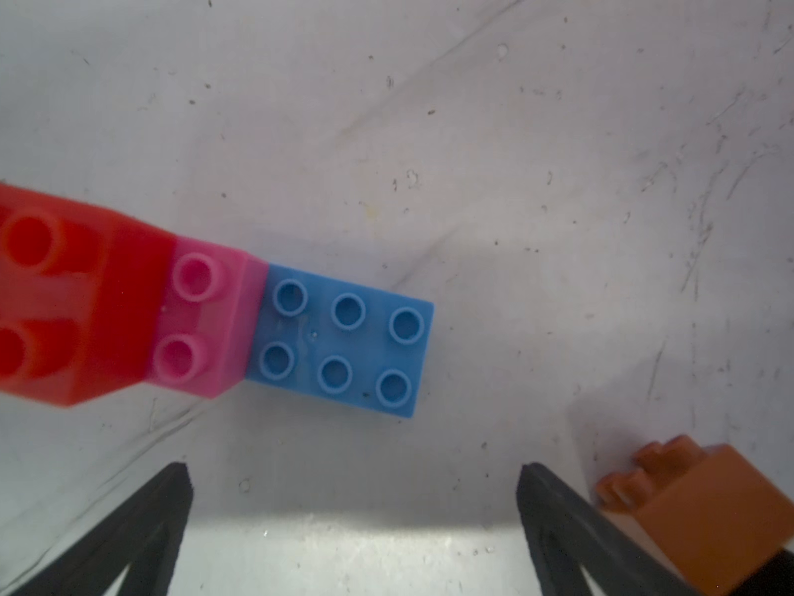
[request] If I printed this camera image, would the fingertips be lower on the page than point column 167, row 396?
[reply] Yes.
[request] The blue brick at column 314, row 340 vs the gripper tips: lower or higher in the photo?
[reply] Higher.
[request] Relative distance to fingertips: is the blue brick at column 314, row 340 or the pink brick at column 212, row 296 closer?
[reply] The blue brick.
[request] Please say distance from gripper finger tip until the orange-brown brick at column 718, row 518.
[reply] 8.9 centimeters.
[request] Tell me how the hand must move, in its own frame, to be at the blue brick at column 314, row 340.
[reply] 1.2 centimeters left; 3.6 centimeters up; 1.5 centimeters forward.
